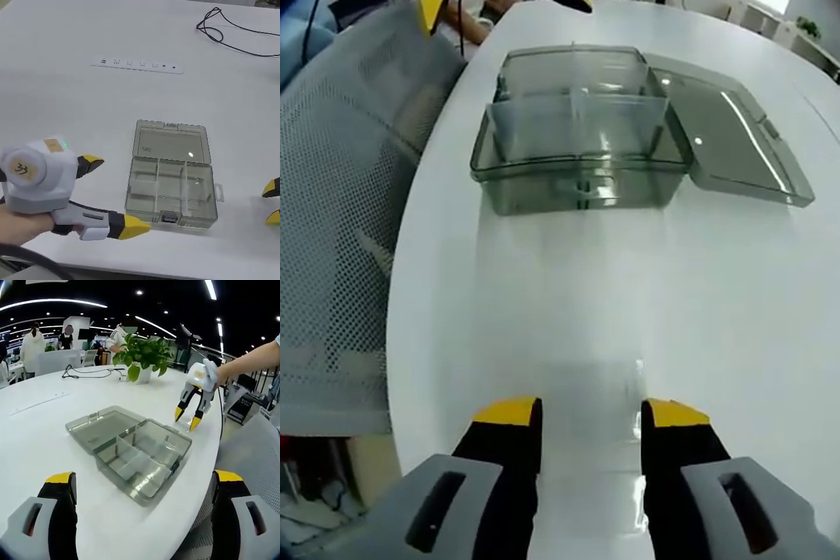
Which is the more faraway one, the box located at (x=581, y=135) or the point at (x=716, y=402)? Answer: Depth comparison of the box located at (x=581, y=135) and the point at (x=716, y=402): the farther is the box located at (x=581, y=135).
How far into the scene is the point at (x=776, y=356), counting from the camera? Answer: In camera coordinates, the point at (x=776, y=356) has a depth of 0.118 metres.
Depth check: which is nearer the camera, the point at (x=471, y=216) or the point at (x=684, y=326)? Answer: Of the point at (x=471, y=216) and the point at (x=684, y=326), the one in front from the camera's view is the point at (x=684, y=326).
